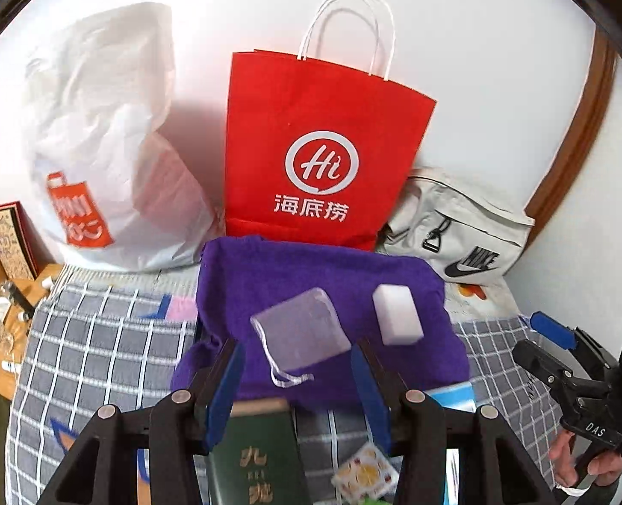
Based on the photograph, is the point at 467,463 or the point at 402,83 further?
the point at 402,83

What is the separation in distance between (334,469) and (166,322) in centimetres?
25.4

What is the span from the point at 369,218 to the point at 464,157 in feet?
0.89

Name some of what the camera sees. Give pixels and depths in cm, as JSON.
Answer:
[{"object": "white plastic bag", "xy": [101, 154], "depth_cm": 16.4}, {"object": "purple towel", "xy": [311, 277], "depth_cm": 36.7}, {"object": "green booklet", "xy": [259, 474], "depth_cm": 14.4}, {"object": "white sponge block", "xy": [398, 316], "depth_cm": 32.2}, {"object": "translucent drawstring pouch", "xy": [302, 329], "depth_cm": 30.3}, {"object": "red paper bag", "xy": [323, 154], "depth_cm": 28.6}]

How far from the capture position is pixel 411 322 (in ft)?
1.05

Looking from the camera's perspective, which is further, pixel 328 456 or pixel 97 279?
pixel 97 279

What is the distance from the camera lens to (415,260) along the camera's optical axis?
1.308 feet

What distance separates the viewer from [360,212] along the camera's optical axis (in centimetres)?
34.9

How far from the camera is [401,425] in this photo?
0.06m

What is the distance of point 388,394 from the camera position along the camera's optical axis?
0.07m

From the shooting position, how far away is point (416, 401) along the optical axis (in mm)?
70

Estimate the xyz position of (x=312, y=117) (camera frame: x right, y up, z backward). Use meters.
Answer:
(0.003, 0.145, -0.254)

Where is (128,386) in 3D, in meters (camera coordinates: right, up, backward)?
(-0.197, -0.141, -0.205)

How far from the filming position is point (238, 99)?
0.23 meters

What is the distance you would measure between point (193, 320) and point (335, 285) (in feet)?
0.64

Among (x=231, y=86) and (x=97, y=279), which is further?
(x=97, y=279)

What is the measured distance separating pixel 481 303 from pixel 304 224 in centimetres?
38.2

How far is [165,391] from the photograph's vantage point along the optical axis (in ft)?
0.70
